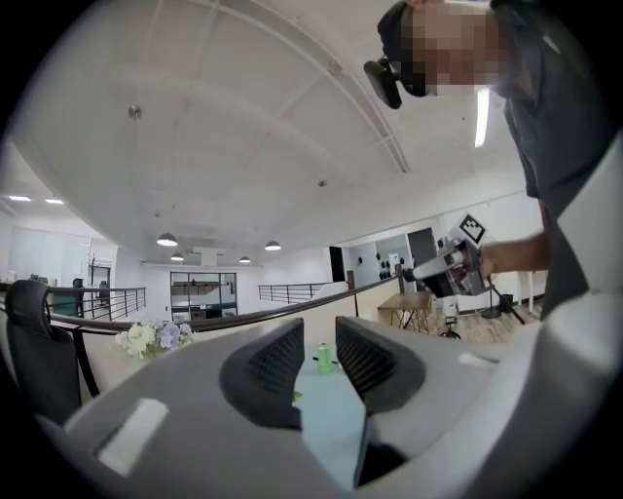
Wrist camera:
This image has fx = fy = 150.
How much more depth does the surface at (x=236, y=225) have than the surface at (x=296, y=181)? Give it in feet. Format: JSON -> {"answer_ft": 5.2}
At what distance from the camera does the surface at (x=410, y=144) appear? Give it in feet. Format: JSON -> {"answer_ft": 7.4}
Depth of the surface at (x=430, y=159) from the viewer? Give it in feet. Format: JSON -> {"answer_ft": 8.4}
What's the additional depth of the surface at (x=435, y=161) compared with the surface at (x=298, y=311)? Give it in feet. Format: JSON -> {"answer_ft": 5.4}
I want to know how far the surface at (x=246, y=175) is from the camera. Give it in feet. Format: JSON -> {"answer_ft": 10.1}
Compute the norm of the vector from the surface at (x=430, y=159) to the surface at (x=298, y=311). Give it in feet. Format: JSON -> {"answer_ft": 13.8}
